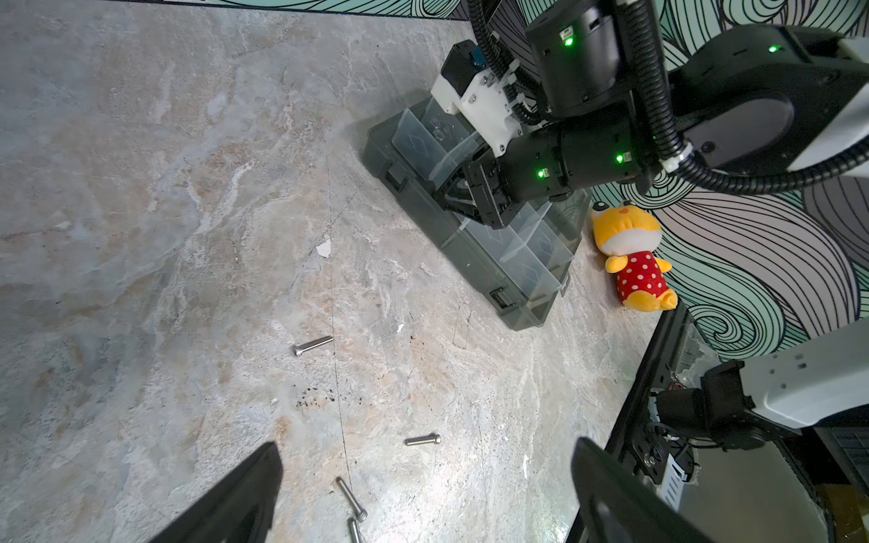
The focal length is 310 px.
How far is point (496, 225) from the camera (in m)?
0.30
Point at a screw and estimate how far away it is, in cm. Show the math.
Position in the image: (432, 438)
Edges: (404, 440), (440, 438)
Apparent size = sqrt((440 - 404)^2 + (440 - 438)^2) = 36 px
Actual size ≈ 3.6 cm
Distance = focal length * actual size / apparent size = 310 * 3.6 / 36 = 31.0 cm
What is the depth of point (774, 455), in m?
0.62
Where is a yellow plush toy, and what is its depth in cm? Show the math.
Position in the image: (626, 227)
Edges: (620, 207), (650, 311)
Apparent size = sqrt((650 - 620)^2 + (311 - 207)^2) = 108 px
Actual size ≈ 17.5 cm
Distance = focal length * actual size / apparent size = 310 * 17.5 / 108 = 50.2 cm
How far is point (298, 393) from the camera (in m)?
0.26
